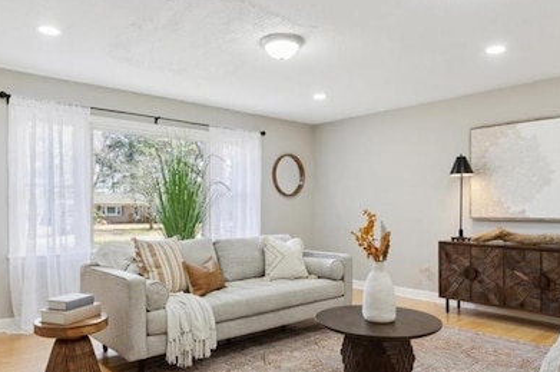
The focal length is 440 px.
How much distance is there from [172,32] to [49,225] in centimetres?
220

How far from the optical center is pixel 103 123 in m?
4.60

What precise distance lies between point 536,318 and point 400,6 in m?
3.44

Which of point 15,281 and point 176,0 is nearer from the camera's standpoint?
point 176,0

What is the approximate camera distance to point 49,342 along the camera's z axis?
3.49 metres

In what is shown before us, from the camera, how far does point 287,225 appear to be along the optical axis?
6293 millimetres

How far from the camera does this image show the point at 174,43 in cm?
342

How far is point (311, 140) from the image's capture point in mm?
6710

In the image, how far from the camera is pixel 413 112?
554cm

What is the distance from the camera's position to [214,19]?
3.00 m

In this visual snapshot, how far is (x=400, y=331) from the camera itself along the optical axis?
249cm

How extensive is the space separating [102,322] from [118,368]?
0.63m

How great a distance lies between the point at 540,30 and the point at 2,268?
476 cm

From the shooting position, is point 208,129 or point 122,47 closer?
point 122,47

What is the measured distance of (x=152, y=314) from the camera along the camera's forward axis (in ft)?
9.16

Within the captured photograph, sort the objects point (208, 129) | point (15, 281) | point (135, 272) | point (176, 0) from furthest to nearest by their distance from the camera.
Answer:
1. point (208, 129)
2. point (15, 281)
3. point (135, 272)
4. point (176, 0)

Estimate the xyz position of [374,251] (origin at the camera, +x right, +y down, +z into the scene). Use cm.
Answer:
(59, 42, 277)

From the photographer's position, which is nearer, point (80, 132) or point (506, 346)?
point (506, 346)

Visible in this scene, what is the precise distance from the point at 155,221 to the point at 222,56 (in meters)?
1.99

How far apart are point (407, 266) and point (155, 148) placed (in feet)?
11.0

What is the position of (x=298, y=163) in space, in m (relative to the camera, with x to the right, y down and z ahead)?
(0.26, -0.31, 6.47)

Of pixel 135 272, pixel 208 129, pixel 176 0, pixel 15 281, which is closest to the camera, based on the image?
pixel 176 0

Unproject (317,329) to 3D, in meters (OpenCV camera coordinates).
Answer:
(0.34, 1.32, 3.96)
